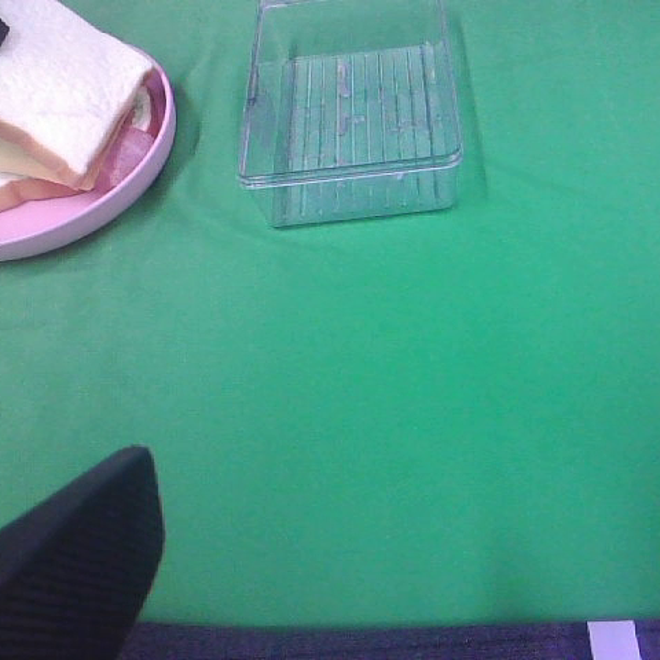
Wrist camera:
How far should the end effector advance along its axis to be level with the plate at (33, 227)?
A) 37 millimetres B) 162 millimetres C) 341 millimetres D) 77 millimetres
C)
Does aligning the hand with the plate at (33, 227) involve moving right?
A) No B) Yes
A)
